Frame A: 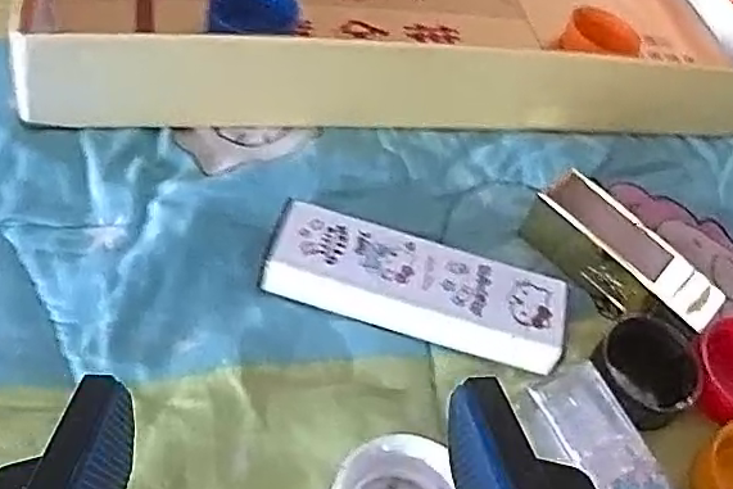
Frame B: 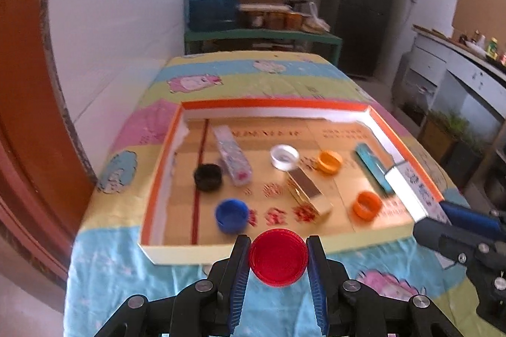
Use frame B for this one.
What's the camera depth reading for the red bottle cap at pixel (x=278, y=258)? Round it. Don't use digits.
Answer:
eleven centimetres
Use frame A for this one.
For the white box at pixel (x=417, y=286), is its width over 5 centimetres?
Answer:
no
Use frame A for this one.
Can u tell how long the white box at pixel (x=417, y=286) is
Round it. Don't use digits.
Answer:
eight centimetres
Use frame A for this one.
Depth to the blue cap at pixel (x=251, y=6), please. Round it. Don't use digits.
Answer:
twenty-six centimetres
